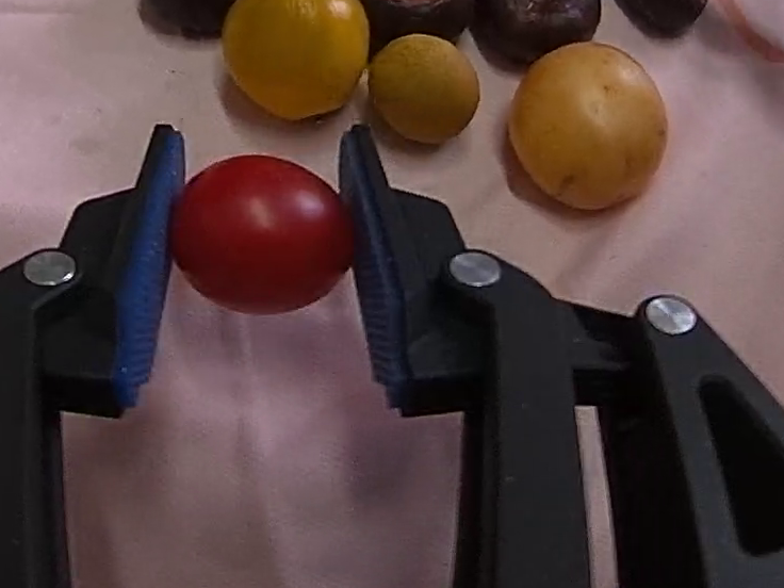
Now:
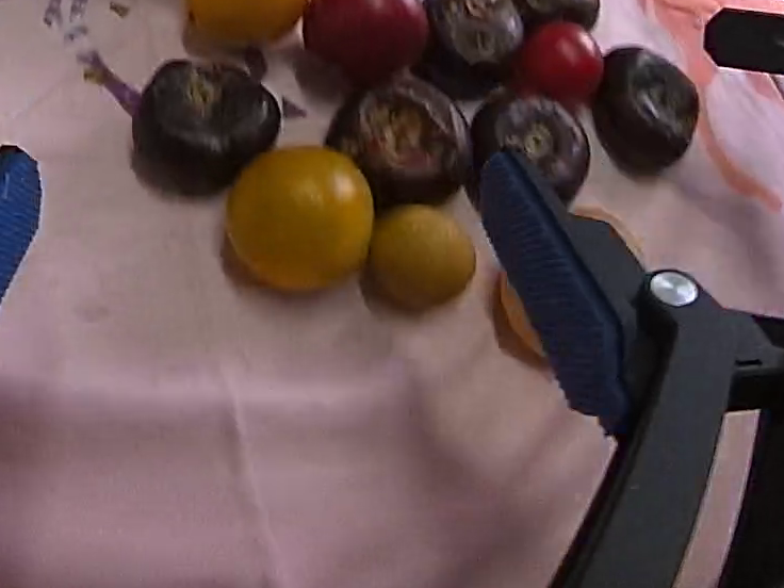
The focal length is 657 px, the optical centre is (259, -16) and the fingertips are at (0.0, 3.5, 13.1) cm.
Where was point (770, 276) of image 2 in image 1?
out of view
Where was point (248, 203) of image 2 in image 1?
[238, 20]
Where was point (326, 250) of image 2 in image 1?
[317, 64]
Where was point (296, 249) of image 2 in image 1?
[286, 64]
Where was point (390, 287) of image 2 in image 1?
[393, 116]
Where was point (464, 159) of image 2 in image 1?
out of view
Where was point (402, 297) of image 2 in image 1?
[405, 128]
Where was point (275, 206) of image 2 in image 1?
[261, 16]
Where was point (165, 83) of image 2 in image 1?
out of view
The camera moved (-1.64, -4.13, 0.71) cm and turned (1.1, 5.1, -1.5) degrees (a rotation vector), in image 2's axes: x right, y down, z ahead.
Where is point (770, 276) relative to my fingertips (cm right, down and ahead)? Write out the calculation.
In image 1: out of view, so can't triangulate
Depth by eye ≈ 15.2 cm
Right of the camera ≈ 17.0 cm
Down from the camera ≈ 9.7 cm
From the fingertips = (right, down, depth) - fingertips = (17.0, 9.7, 15.2) - (0.0, 3.5, 13.1) = (17.0, 6.2, 2.1) cm
Would closing now pinch that exact spot? no
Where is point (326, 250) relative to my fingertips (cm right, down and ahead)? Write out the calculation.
In image 1: (317, 64)
Lens distortion: too large to triangulate
Depth by eye ≈ 14.5 cm
Right of the camera ≈ 1.6 cm
Down from the camera ≈ 6.3 cm
From the fingertips = (right, down, depth) - fingertips = (1.6, 6.3, 14.5) - (0.0, 3.5, 13.1) = (1.6, 2.8, 1.4) cm
Would closing now pinch that exact spot? no
